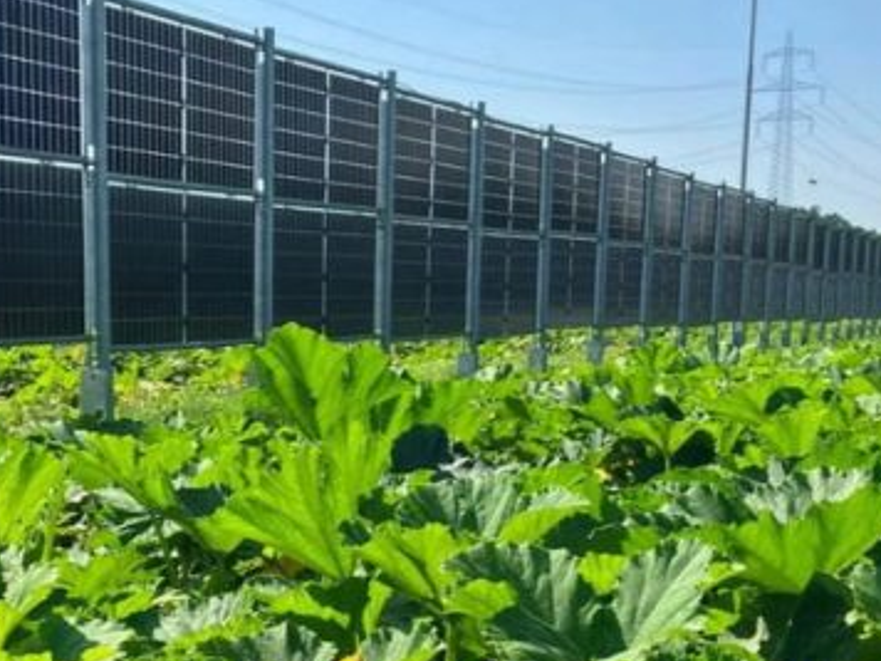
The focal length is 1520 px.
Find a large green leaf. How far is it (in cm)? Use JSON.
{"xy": [585, 617], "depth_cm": 236.0}
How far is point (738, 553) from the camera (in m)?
2.486
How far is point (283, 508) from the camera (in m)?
2.557
